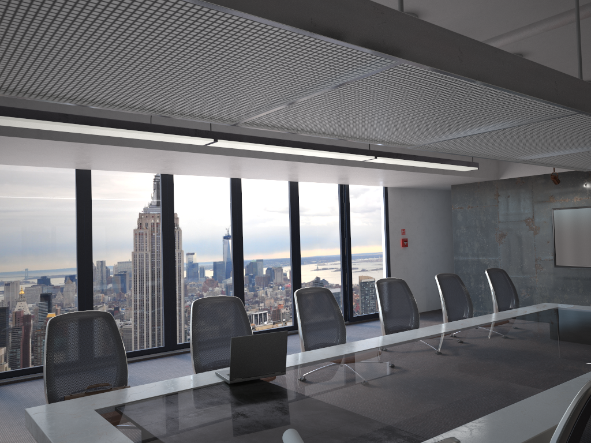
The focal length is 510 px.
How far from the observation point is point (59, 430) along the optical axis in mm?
2323

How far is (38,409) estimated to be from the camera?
2626mm

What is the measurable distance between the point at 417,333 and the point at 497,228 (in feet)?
18.0

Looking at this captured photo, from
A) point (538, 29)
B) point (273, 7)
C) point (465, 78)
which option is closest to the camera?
point (273, 7)

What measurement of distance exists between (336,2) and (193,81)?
2.60ft

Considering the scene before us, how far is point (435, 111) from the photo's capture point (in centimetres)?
300

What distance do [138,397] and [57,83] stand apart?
5.46ft

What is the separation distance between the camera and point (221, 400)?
271cm

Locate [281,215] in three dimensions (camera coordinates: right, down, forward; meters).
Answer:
(-0.23, -0.10, 8.58)

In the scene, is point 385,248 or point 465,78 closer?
point 465,78

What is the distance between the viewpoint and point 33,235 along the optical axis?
6.26 meters

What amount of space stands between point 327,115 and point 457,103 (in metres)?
0.74

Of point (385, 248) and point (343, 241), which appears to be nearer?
point (343, 241)

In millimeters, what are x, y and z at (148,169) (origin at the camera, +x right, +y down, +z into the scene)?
(-1899, -673, 6590)

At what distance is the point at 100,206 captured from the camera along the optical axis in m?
6.76

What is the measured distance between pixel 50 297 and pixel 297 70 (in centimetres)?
538

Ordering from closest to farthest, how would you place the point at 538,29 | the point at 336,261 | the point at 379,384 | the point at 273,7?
the point at 273,7
the point at 379,384
the point at 538,29
the point at 336,261

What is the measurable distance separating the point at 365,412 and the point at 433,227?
8876 millimetres

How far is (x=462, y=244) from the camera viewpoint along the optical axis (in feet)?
31.9

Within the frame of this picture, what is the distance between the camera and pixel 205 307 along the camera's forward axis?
381cm

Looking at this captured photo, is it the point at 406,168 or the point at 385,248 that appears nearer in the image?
the point at 406,168

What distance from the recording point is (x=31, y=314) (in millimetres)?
6203

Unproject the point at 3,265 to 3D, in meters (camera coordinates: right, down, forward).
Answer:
(-3.45, 0.51, 6.05)
